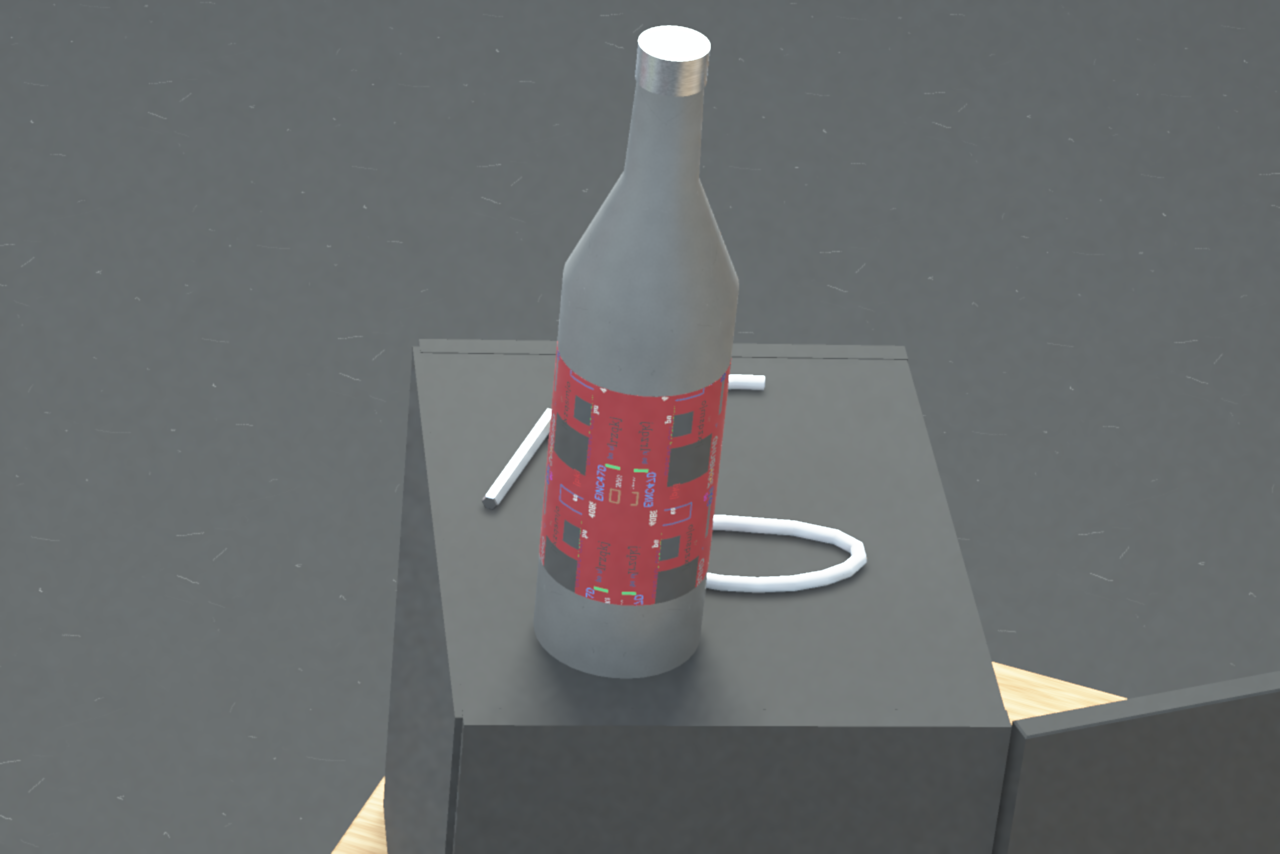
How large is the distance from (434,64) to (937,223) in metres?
0.528

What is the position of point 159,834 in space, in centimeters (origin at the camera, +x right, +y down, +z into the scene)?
(-35.4, 30.0, 333.0)

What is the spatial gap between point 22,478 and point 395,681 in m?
1.438

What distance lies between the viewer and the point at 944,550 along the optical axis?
83.61 inches

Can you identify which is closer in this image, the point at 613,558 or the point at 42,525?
the point at 613,558

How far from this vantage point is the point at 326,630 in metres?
3.560

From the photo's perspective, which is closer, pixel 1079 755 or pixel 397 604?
pixel 1079 755

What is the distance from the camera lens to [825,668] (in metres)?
2.037

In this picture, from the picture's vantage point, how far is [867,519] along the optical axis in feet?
7.022

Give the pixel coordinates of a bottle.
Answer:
[639,394]

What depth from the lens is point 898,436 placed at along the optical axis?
2.203 meters

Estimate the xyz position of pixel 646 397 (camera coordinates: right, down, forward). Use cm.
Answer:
(0.3, -1.3, 193.6)

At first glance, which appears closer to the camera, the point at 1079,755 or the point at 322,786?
the point at 1079,755

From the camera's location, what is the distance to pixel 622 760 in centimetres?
199.9

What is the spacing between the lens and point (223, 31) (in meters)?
4.364

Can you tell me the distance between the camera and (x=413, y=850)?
219.4 centimetres

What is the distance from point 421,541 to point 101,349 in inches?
68.73

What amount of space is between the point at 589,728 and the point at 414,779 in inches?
8.93
